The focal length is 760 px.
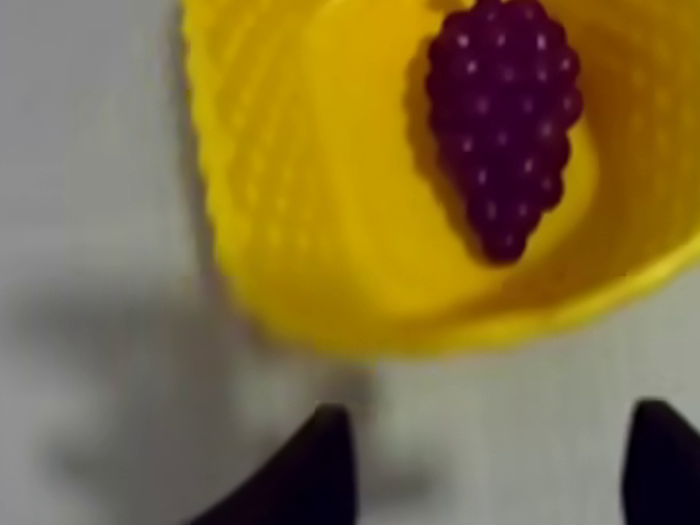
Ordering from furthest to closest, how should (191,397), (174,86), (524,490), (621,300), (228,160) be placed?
(174,86)
(191,397)
(524,490)
(228,160)
(621,300)

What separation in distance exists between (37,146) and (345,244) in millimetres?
202

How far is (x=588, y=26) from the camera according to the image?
32.7 cm

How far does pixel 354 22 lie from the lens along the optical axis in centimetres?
38.2

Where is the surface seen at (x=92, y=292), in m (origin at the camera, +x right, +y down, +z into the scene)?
(-0.138, 0.015, 0.383)

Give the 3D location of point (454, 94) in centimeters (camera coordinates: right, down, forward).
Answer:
(4.6, -7.6, 33.1)

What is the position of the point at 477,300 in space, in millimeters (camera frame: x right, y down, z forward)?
(58, 17, 339)

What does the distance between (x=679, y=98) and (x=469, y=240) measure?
0.119 m

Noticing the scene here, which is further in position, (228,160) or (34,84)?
(34,84)

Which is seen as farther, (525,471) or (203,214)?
(203,214)

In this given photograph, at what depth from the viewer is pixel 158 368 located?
36.7cm

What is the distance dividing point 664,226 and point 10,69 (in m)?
0.388

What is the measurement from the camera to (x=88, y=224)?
393 mm

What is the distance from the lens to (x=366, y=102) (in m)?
0.370

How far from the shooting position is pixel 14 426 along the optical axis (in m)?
0.376

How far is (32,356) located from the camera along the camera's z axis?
382 millimetres

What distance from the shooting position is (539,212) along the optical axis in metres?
0.334

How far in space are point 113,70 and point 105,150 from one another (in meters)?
0.050

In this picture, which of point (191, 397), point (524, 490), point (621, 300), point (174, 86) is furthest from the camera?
point (174, 86)

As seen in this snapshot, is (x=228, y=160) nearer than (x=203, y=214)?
Yes

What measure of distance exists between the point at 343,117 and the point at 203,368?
0.141m

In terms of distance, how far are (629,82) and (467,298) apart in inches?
4.80

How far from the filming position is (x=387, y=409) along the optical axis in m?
0.341
